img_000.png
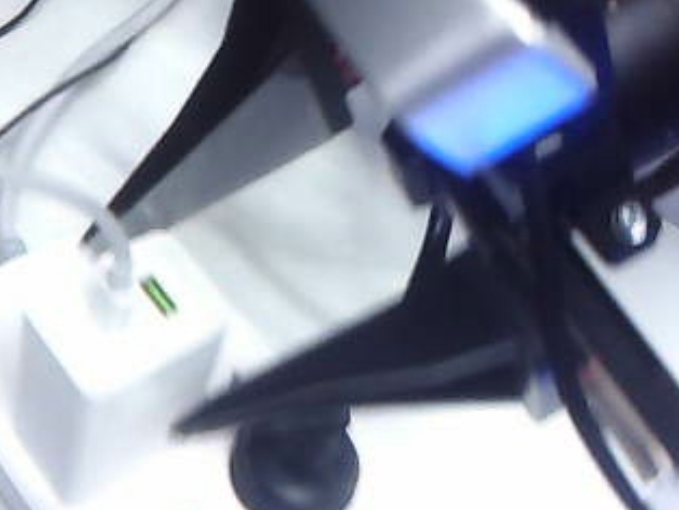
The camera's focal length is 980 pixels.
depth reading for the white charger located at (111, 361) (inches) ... 9
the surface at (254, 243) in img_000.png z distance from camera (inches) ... 15
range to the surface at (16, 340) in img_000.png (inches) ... 12
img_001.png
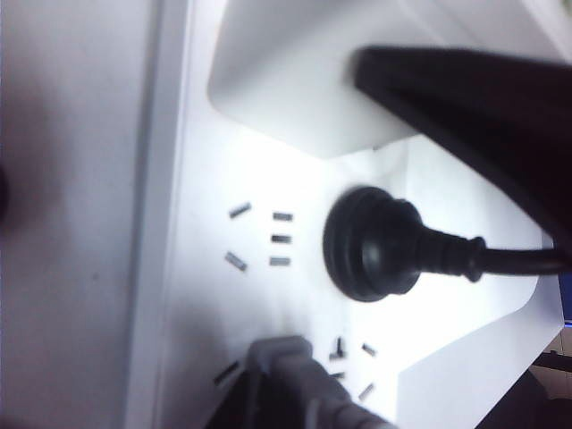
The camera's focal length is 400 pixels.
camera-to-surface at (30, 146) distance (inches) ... 4
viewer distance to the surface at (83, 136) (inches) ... 4
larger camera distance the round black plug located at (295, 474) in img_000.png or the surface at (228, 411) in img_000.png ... round black plug located at (295, 474) in img_000.png
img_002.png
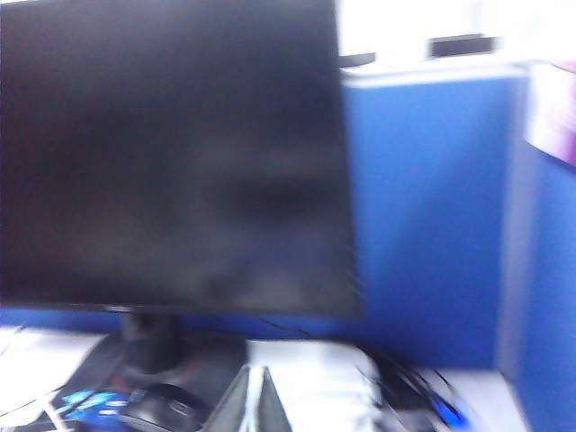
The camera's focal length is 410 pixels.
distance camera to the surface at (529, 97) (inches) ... 19
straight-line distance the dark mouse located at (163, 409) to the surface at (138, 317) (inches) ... 6
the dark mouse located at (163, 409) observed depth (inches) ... 19
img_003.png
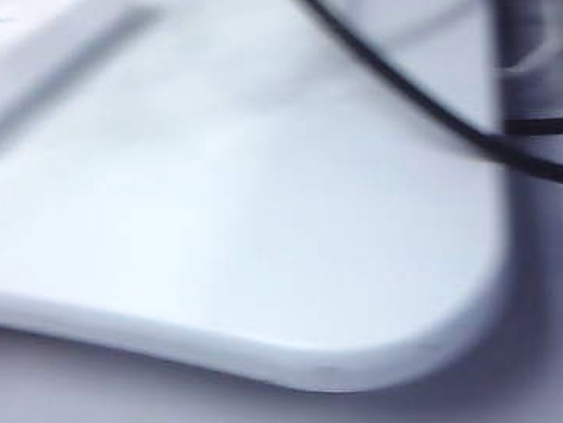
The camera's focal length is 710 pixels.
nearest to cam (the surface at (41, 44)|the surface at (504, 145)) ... surface at (504, 145)
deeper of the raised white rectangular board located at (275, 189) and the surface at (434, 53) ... surface at (434, 53)
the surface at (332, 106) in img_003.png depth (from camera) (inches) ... 10
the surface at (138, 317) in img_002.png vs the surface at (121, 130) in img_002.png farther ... surface at (138, 317) in img_002.png
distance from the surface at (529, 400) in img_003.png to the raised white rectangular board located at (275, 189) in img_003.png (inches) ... 4
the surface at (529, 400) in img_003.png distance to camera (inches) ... 9
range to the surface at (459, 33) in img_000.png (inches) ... 5
